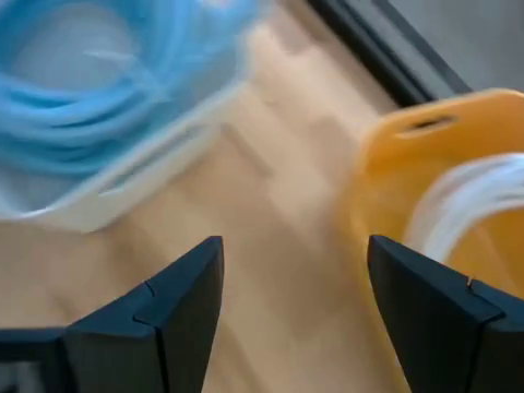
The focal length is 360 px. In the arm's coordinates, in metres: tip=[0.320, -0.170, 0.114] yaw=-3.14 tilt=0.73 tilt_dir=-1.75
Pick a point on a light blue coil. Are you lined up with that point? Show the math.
Light blue coil: pixel (50, 131)
Going straight down, the gripper lands at: (254, 291)
Error right in the image: about -0.105 m
Error up in the image: about 0.062 m
Image right, in the arm's axes = (cos(yaw), sin(yaw)) = (cos(-3.14), sin(-3.14)) = (-1.000, -0.002)
Image up, in the arm's axes = (-sin(yaw), cos(yaw)) = (0.002, -1.000)
Move = error right * image right + error up * image up = -0.105 * (-1.000, -0.002) + 0.062 * (0.002, -1.000) = (0.105, -0.062) m
Goal = tip + move = (0.320, -0.170) + (0.105, -0.062) = (0.425, -0.232) m
Length of the move = sqrt(0.105^2 + (-0.062)^2) = 0.122 m
Lined up (within 0.02 m)? 0.122 >= 0.02, so no
